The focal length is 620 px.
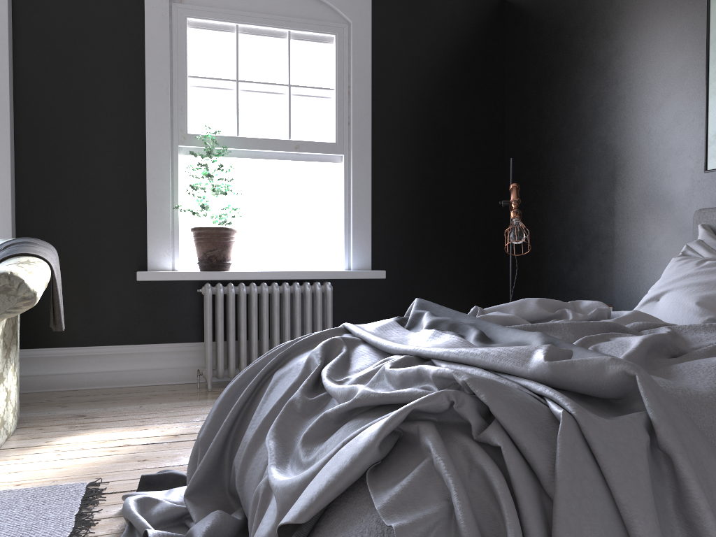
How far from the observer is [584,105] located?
480cm

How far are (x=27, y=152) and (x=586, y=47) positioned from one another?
4.32m

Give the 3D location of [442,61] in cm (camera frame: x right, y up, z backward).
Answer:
(77, 201, -568)

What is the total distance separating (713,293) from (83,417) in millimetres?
3634

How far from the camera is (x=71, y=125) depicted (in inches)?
187

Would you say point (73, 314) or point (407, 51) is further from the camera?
point (407, 51)

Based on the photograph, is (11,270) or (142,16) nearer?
(11,270)

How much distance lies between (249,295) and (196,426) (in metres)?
1.50

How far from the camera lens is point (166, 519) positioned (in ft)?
7.47

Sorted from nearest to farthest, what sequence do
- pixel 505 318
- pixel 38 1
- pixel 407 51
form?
pixel 505 318 < pixel 38 1 < pixel 407 51

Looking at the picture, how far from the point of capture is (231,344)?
478 cm

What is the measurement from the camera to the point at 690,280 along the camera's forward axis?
3.03 m

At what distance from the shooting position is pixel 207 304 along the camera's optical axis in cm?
472

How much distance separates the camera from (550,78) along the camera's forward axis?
5.21 meters

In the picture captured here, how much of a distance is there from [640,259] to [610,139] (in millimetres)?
934

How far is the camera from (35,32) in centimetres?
464

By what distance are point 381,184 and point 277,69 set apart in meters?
1.31

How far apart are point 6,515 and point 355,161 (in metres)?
3.74

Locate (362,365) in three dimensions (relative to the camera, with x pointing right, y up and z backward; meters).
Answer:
(0.02, -0.29, -2.15)

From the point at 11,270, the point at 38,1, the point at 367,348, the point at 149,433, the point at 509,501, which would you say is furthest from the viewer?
the point at 38,1

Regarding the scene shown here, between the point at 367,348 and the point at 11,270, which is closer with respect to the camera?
the point at 367,348

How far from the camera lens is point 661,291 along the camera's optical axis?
313 centimetres

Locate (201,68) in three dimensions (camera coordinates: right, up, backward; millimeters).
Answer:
(-1246, 1696, -4942)
